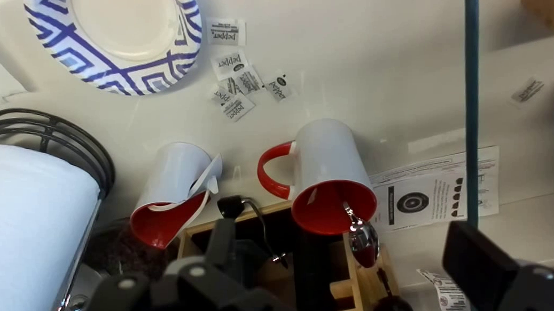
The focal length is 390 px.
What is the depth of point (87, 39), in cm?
38.4
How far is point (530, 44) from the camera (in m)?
0.400
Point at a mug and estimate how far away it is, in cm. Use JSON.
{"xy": [322, 158], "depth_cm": 41.2}
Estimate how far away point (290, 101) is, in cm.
44.6
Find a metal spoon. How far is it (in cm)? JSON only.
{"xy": [363, 236], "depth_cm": 41.7}
